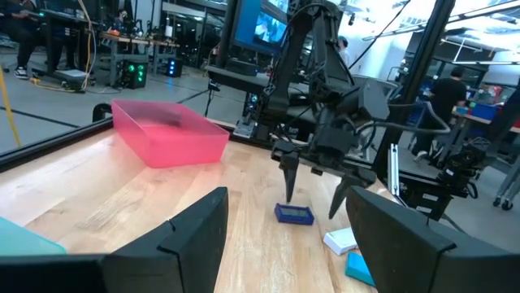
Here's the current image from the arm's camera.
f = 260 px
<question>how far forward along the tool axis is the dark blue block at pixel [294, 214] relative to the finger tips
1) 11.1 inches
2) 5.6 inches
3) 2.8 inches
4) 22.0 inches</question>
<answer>1) 11.1 inches</answer>
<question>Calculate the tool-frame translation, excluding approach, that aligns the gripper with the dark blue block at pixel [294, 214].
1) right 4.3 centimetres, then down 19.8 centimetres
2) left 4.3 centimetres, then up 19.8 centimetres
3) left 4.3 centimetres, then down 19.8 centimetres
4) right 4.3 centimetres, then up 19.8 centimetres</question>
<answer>1) right 4.3 centimetres, then down 19.8 centimetres</answer>
